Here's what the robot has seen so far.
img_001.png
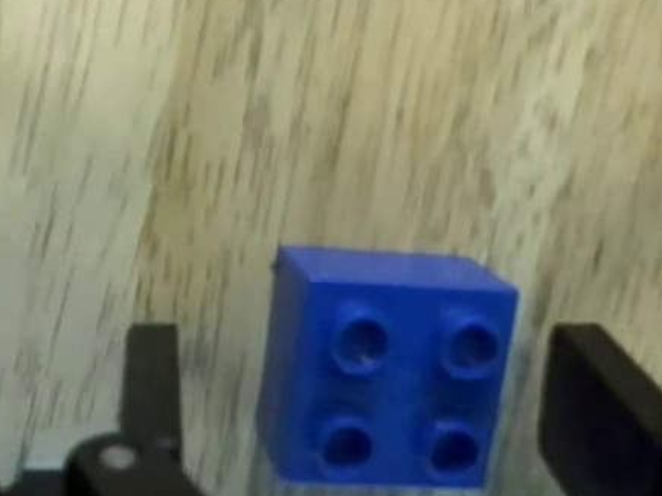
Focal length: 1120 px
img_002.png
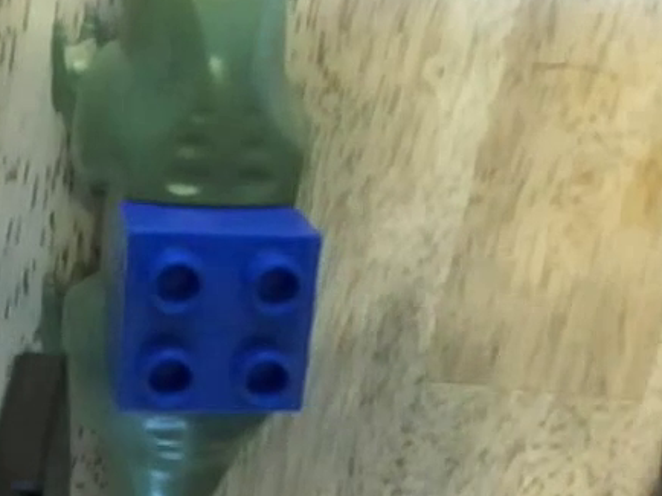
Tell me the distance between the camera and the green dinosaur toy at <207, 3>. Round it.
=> Looks like 8 in.
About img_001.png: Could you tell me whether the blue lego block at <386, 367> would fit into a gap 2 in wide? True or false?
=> true
